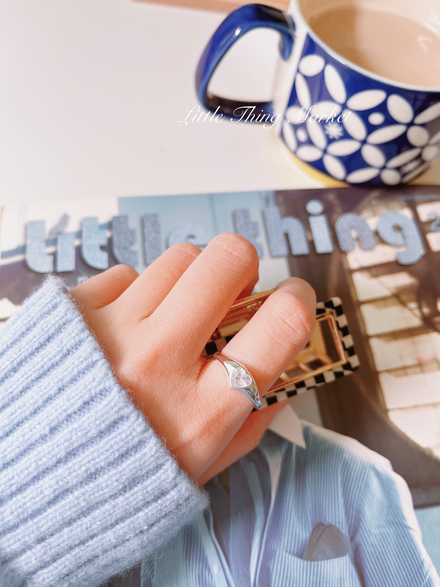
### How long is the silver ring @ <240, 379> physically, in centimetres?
1.9cm.

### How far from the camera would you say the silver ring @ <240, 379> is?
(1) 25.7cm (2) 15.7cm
2

